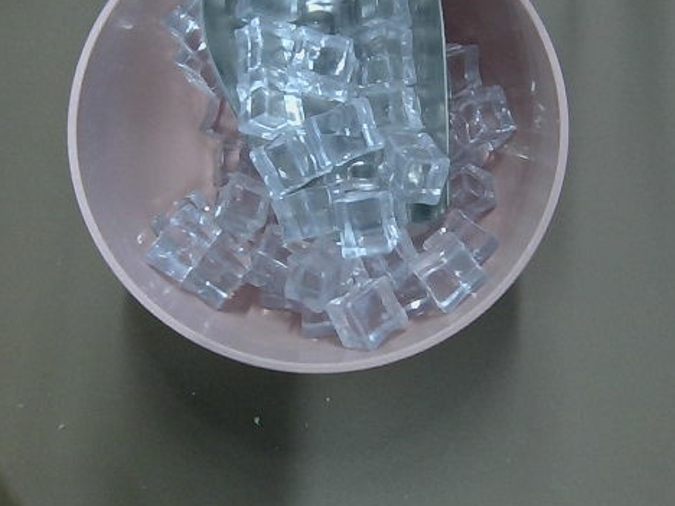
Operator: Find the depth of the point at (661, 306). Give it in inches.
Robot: approximately 13.7 in
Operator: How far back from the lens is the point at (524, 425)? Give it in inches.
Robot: approximately 13.5 in
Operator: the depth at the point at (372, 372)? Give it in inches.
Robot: approximately 13.7 in
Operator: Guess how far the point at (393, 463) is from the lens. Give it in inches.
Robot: approximately 13.5 in
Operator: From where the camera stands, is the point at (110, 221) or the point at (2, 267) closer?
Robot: the point at (110, 221)
